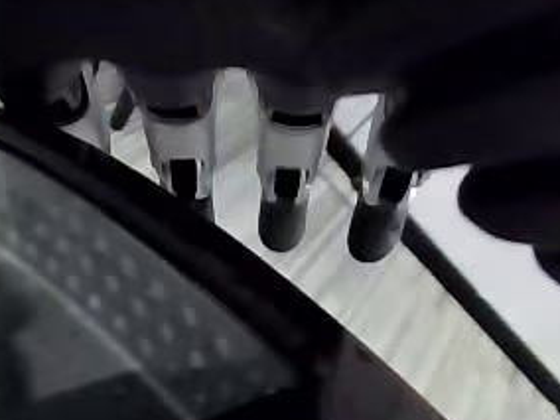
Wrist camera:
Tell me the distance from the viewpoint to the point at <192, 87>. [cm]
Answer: 10.8 cm
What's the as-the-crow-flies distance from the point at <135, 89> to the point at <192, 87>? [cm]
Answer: 0.9 cm
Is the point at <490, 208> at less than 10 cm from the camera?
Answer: yep
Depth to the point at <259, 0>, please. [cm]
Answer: 6.2 cm
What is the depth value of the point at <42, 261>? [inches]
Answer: 3.5 in
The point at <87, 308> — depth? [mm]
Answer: 83 mm
